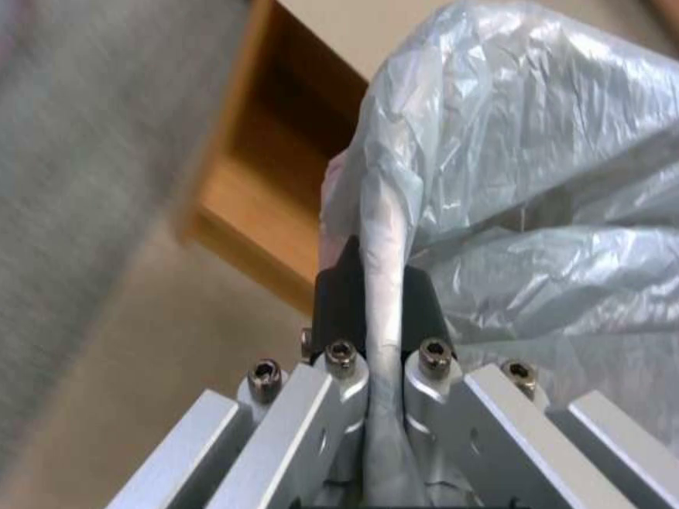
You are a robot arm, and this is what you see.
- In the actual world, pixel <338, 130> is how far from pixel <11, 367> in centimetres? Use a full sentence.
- In the real scene, pixel <338, 130> and pixel <11, 367> are separated by 48.4 centimetres, point to point.
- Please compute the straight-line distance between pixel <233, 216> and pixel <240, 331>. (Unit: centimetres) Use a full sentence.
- The distance separating pixel <233, 216> and pixel <240, 331> is roughly 10.6 centimetres.
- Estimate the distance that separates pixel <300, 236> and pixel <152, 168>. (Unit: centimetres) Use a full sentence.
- Between pixel <300, 236> and pixel <152, 168>, the distance is 20.7 centimetres.
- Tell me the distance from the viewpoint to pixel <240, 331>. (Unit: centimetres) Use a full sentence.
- The distance between the lens and pixel <240, 331> is 46.1 centimetres.
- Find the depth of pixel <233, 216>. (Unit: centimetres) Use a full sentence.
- The camera depth at pixel <233, 216> is 44.2 centimetres.
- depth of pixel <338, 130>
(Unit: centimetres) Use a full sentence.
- Measured from the camera, pixel <338, 130> is 63.7 centimetres away.
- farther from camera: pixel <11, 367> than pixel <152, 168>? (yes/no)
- No
